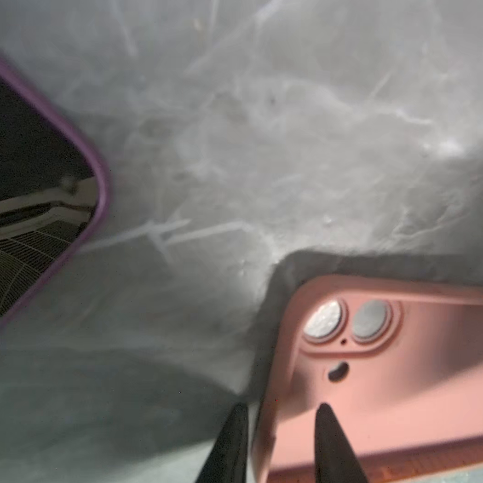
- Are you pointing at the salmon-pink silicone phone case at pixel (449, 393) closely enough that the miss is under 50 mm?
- No
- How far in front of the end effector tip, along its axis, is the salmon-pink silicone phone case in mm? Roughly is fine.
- Around 26 mm
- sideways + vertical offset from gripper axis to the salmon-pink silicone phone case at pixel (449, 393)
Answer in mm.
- 70 mm to the right, 20 mm down
